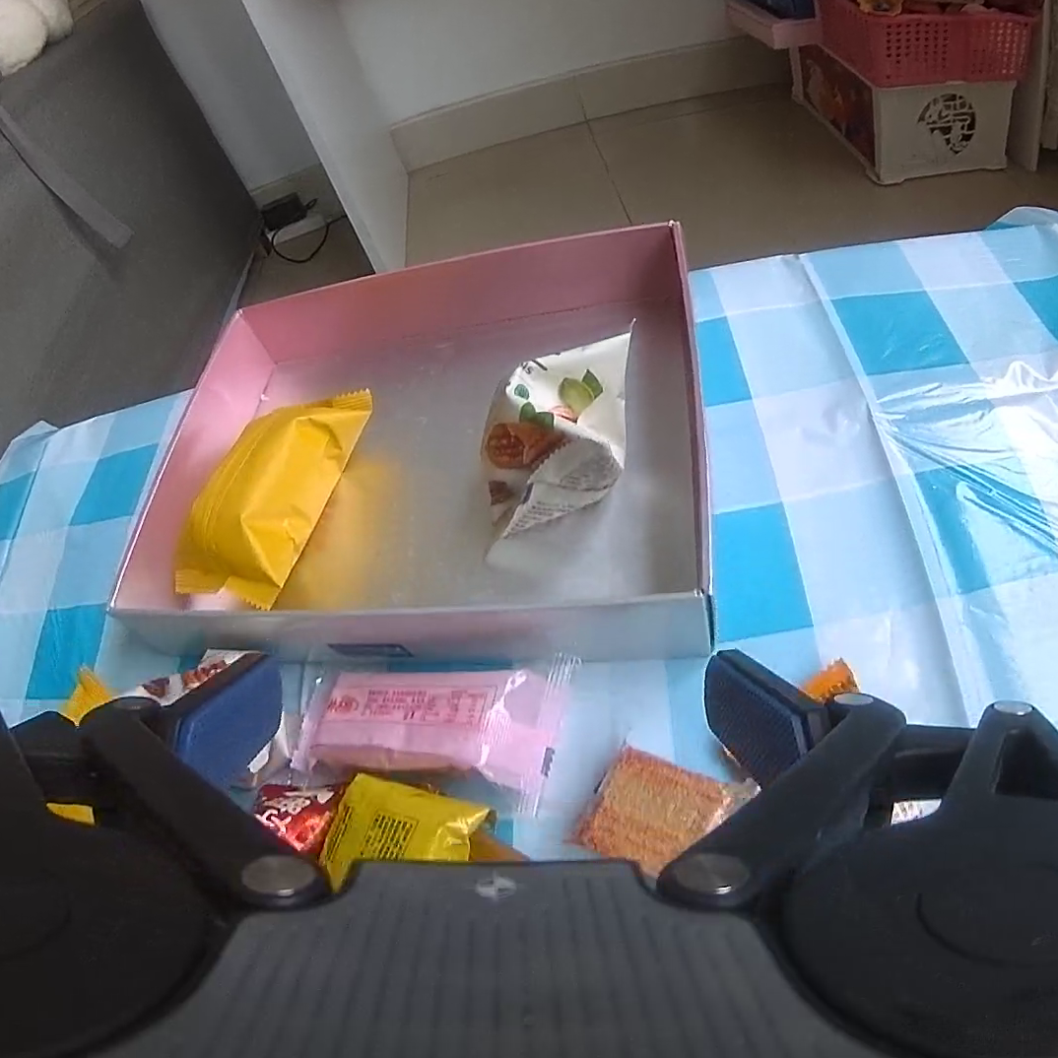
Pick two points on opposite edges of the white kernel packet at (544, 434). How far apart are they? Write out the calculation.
Physical span ≈ 5.4 cm
Edge pixels: (483, 431), (625, 439)
Apparent span = sqrt((625 - 483)^2 + (439 - 431)^2) = 142 px
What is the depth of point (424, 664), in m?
0.27
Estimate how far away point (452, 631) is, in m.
0.25
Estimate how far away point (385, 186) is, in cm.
103.5
